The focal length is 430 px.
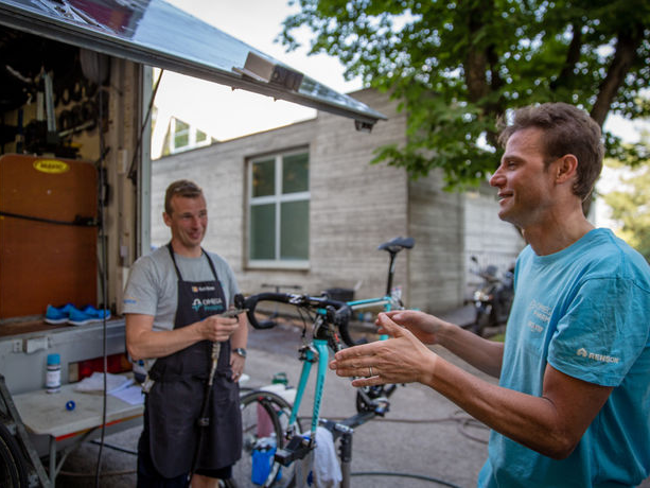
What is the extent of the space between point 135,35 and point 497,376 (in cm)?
196

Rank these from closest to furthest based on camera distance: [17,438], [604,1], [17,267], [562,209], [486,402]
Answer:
[486,402], [562,209], [17,438], [17,267], [604,1]

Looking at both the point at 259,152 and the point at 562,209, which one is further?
the point at 259,152

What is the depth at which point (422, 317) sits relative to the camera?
5.73 feet

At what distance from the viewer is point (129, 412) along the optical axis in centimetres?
272

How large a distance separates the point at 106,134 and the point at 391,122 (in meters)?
6.87

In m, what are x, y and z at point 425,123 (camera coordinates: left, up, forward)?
(-1.52, 1.81, 6.49)

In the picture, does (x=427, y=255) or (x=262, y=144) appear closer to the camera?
(x=427, y=255)

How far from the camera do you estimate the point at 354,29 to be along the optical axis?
672 cm

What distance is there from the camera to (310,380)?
6.02 metres

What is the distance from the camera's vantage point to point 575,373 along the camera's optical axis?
3.62ft

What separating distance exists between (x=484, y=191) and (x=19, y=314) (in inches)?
543

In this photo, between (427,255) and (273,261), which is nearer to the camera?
(427,255)

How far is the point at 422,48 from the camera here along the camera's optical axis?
6.36 m

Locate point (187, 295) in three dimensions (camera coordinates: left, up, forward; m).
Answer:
(0.79, -0.30, 2.48)

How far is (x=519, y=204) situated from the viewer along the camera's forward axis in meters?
1.45

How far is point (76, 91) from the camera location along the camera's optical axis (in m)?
3.88

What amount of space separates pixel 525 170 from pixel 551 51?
19.9 ft

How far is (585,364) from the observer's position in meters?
1.10

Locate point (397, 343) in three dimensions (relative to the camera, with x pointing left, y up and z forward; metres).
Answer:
(-0.19, -0.26, 1.14)

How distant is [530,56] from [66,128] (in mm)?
6245

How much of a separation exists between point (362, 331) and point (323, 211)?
3.10 metres

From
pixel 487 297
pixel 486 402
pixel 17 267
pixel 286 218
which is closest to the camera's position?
pixel 486 402
